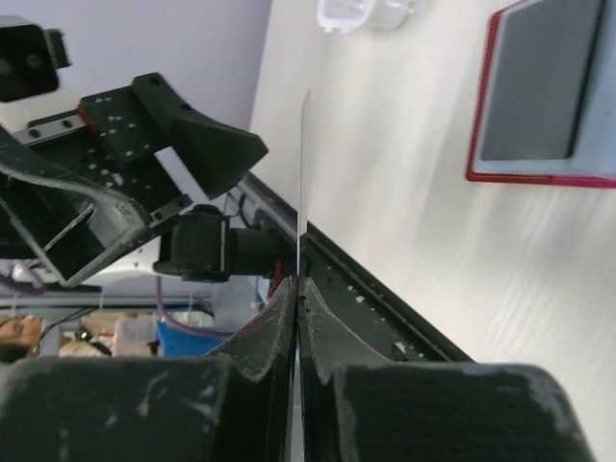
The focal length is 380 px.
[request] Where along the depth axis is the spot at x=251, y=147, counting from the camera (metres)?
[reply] approximately 0.228 m
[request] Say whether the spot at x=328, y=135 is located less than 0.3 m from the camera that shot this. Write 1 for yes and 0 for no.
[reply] 0
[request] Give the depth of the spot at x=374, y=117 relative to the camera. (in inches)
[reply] approximately 13.4 in
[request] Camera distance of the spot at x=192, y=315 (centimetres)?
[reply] approximately 82.6 cm
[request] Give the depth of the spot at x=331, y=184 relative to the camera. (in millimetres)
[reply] approximately 404 mm
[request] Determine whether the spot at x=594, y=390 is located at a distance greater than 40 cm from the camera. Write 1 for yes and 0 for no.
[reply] 0
